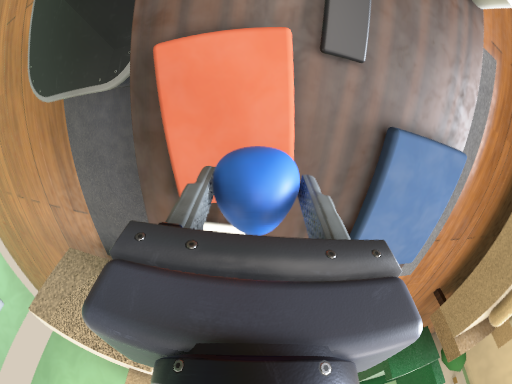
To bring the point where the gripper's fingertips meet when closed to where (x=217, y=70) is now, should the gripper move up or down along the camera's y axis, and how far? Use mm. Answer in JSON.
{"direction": "up", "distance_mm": 123}

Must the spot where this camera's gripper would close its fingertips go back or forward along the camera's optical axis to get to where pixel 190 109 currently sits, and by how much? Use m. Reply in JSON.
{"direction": "forward", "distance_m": 0.057}

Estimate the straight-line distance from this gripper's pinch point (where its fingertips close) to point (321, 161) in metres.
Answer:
0.147

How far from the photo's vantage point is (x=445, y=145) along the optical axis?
0.752ft

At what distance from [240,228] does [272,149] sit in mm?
59

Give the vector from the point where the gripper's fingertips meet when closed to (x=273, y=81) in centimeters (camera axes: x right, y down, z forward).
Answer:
(1.7, -11.1, 4.1)

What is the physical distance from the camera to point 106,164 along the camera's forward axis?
0.715 meters

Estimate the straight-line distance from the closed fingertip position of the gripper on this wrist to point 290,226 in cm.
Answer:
19.0

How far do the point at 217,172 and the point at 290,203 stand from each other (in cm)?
5.3

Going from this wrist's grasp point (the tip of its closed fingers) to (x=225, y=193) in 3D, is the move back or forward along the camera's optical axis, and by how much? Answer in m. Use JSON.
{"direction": "back", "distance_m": 0.030}

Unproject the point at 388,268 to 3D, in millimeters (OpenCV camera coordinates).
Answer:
(50, 29, 65)

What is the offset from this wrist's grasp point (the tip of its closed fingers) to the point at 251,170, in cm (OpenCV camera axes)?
(-0.5, -0.5, -3.4)

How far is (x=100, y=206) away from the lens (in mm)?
826

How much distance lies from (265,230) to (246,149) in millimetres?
57

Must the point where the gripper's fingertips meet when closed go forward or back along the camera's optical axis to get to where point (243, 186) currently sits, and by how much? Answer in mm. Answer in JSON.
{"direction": "back", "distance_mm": 36}

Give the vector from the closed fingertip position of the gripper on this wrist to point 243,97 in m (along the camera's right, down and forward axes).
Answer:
(-0.015, -0.095, 0.051)

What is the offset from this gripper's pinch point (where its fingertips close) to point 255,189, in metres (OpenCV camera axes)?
(-0.002, 0.007, -0.038)

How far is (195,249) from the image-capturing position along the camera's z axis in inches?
2.69

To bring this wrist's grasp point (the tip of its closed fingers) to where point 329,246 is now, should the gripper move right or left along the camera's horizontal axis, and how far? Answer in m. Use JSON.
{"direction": "right", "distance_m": 0.026}

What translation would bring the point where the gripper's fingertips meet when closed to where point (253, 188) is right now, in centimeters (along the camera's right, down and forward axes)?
(-0.3, 0.6, -3.7)
